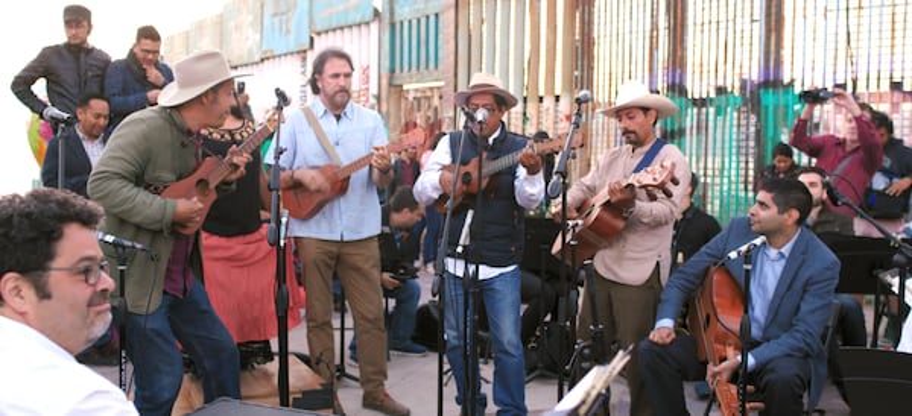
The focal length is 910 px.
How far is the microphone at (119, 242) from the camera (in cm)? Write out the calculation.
Edges: (97, 234), (146, 250)
Physical size across the line of sight ≈ 21.5 cm
Size in the image = √((146 − 97)² + (250 − 234)²) = 52 px
Depth = focal length × physical size ÷ size in the image = 910 × 21.5 ÷ 52 = 376.2 cm
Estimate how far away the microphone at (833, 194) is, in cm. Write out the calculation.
Edges: (825, 181), (840, 206)
Physical size across the line of sight ≈ 14.8 cm
Size in the image = √((840 − 825)² + (206 − 181)²) = 29 px
Depth = focal length × physical size ÷ size in the image = 910 × 14.8 ÷ 29 = 464.4 cm
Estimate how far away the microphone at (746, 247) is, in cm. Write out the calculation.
Edges: (727, 258), (765, 237)
Physical size across the line of sight ≈ 20.0 cm
Size in the image = √((765 − 727)² + (258 − 237)²) = 43 px
Depth = focal length × physical size ÷ size in the image = 910 × 20.0 ÷ 43 = 423.3 cm
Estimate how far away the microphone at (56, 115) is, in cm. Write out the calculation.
Edges: (43, 109), (74, 122)
Physical size across the line of sight ≈ 18.4 cm
Size in the image = √((74 − 43)² + (122 − 109)²) = 34 px
Depth = focal length × physical size ÷ size in the image = 910 × 18.4 ÷ 34 = 492.5 cm
